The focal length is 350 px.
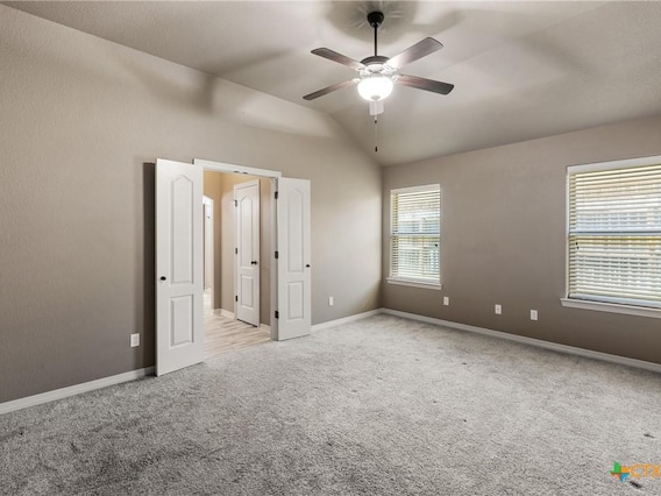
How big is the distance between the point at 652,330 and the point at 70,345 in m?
5.55

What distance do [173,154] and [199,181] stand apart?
14.3 inches

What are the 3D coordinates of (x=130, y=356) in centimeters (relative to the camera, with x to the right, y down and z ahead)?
(-193, 105, 341)

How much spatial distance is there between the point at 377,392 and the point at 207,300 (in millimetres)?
5438

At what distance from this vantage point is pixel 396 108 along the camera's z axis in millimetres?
4587

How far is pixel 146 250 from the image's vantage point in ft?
11.5

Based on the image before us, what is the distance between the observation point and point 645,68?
10.0 ft

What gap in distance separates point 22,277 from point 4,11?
2.07m

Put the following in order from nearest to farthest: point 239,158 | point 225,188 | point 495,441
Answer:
point 495,441, point 239,158, point 225,188

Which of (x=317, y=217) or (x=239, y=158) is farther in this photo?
(x=317, y=217)

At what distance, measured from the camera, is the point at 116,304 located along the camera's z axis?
3325 mm

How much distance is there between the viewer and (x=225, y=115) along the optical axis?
161 inches

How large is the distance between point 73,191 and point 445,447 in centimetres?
358

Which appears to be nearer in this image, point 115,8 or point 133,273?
point 115,8

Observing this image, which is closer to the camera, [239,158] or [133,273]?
[133,273]

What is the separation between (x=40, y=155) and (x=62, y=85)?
0.64m

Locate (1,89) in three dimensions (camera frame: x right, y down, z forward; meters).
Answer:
(-2.55, -1.23, 2.75)

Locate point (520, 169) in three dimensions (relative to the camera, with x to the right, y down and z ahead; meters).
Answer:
(2.44, -1.01, 4.44)

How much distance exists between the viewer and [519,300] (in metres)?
4.49

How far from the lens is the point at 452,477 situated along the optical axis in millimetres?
1974

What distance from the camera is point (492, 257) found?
15.6ft

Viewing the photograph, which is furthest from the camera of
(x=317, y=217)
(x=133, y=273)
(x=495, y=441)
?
(x=317, y=217)

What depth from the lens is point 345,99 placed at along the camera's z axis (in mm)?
4575
